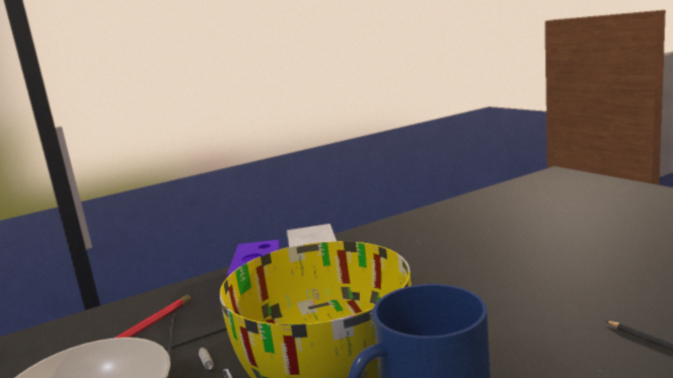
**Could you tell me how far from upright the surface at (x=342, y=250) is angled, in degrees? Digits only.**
1

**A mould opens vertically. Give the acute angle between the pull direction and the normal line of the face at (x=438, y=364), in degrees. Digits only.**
90

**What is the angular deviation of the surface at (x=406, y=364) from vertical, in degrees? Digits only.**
0

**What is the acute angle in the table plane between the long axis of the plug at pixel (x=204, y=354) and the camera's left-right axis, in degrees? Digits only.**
64

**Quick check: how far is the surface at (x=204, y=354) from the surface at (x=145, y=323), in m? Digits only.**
0.13

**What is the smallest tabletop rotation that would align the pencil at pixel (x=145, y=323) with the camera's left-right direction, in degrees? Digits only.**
58

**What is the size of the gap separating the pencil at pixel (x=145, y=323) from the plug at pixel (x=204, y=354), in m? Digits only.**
0.11

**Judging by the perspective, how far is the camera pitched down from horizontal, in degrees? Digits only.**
16

